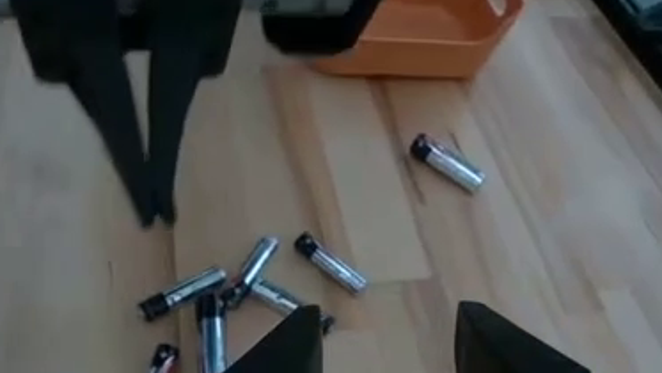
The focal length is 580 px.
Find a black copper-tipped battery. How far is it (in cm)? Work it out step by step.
Pixel: (432, 153)
Opposite edges: (414, 142), (482, 184)
Size in the image = sqrt((482 - 414)**2 + (184 - 142)**2) = 80 px
True size ~ 4.9 cm
Depth = focal length * true size / size in the image = 580 * 4.9 / 80 = 35.5 cm
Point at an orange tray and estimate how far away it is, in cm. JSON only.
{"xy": [451, 4], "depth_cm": 46.1}
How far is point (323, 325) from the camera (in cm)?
28.3
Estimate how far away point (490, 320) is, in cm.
9.6
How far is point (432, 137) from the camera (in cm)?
38.2
